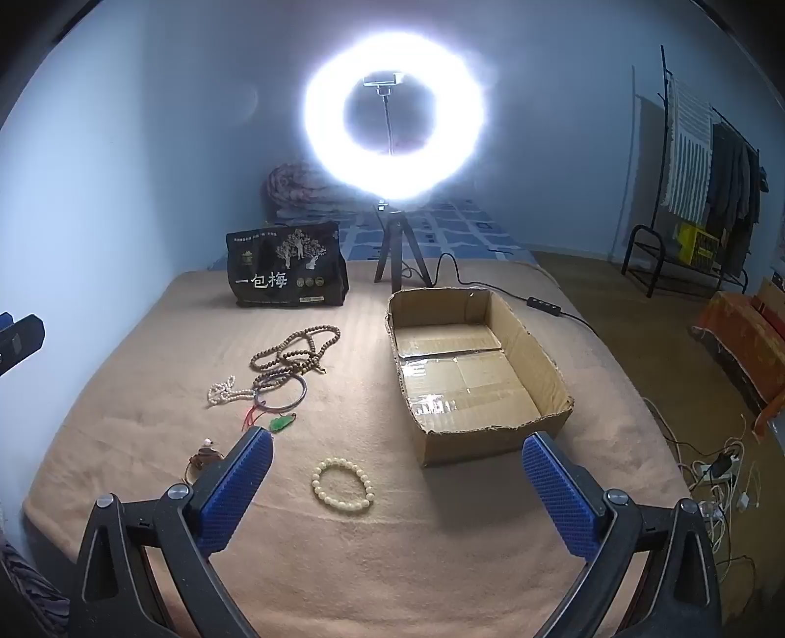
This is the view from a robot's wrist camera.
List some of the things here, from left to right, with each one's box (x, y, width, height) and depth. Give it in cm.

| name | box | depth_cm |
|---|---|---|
| white bead necklace | [207, 375, 49, 31] | 37.1 |
| black snack bag | [226, 222, 123, 84] | 53.1 |
| green jade pendant | [268, 413, 28, 19] | 33.1 |
| white bead necklace | [312, 457, 63, 55] | 25.5 |
| cardboard box | [387, 288, 187, 178] | 38.1 |
| black inline cable controller | [526, 296, 36, 21] | 52.4 |

